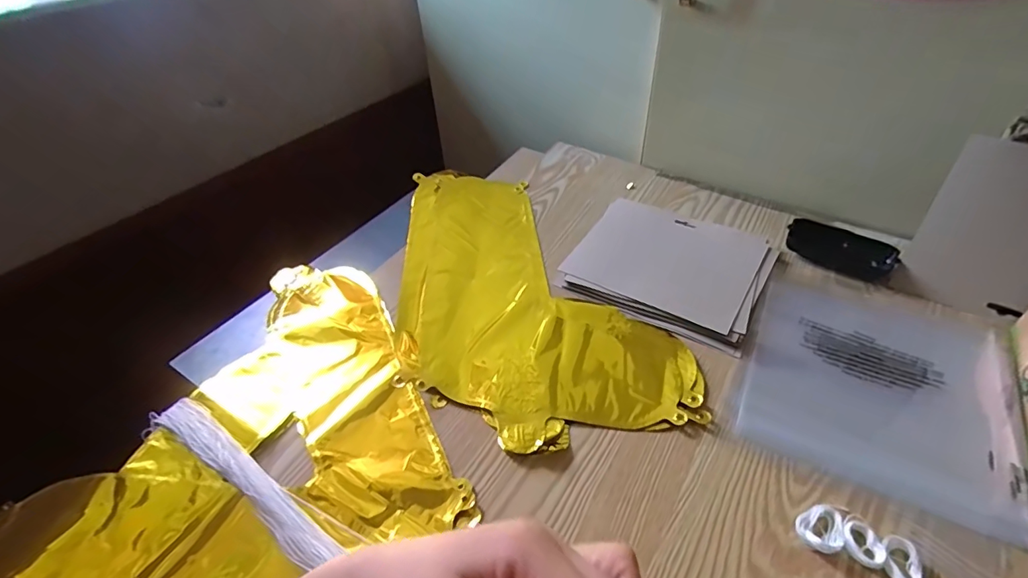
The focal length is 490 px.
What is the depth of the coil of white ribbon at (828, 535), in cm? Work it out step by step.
Edge pixels: (794, 529), (843, 529)
Physical size ≈ 3.5 cm
Apparent size = 843 − 794 = 49 px
Depth = focal length × physical size ÷ apparent size = 490 × 3.5 ÷ 49 = 35.0 cm
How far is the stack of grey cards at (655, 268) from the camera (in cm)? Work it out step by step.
Edge pixels: (564, 258), (748, 327)
Physical size ≈ 22.3 cm
Apparent size = √((748 − 564)² + (327 − 258)²) = 197 px
Depth = focal length × physical size ÷ apparent size = 490 × 22.3 ÷ 197 = 55.5 cm
